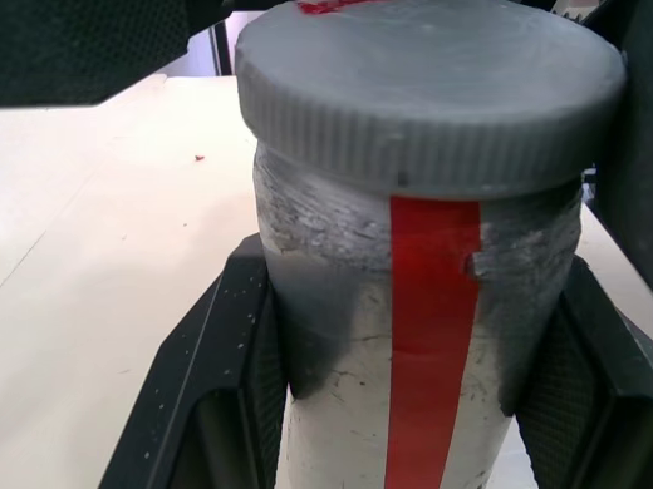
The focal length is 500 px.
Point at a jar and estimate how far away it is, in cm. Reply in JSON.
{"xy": [334, 410], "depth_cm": 7.2}
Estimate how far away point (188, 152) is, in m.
0.428
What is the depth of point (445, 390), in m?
0.065
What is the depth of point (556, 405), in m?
0.067
